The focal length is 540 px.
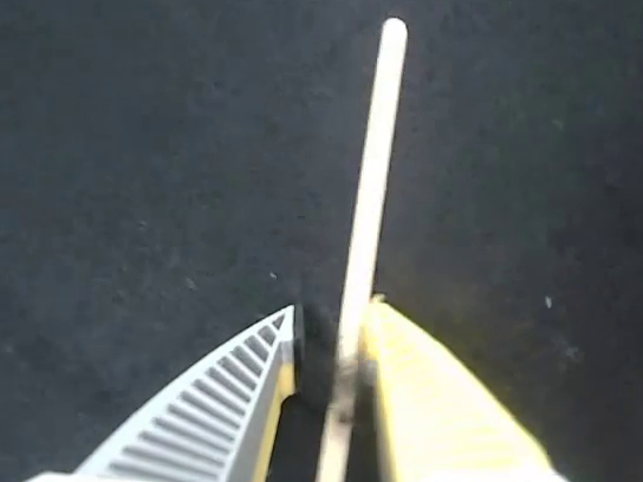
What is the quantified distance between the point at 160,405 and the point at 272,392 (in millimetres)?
24

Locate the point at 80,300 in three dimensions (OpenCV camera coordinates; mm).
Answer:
(-67, 17, 151)

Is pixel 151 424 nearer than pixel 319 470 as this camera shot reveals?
Yes

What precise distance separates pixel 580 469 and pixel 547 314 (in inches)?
1.61

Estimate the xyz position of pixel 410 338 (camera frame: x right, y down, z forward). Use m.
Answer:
(0.020, 0.021, 0.118)

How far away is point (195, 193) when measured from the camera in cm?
14.8

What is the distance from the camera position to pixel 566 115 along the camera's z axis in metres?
0.136

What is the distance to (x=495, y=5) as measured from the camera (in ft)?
0.441

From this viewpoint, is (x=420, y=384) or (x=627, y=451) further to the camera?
(x=627, y=451)

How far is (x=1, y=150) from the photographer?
0.493 feet

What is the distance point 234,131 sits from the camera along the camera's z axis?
0.480 ft

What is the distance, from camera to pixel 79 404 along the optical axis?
152 millimetres

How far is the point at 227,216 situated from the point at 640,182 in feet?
0.351

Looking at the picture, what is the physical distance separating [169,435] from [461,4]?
0.392 feet

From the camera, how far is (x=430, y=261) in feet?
0.468

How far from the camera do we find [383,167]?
14.2 cm

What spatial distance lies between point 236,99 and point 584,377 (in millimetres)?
117

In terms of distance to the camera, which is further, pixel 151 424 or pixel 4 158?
pixel 4 158

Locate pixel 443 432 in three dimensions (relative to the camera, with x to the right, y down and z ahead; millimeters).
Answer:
(21, 32, 91)

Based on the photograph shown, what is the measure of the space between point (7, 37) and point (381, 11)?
0.331 feet

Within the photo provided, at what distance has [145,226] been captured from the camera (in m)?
0.149
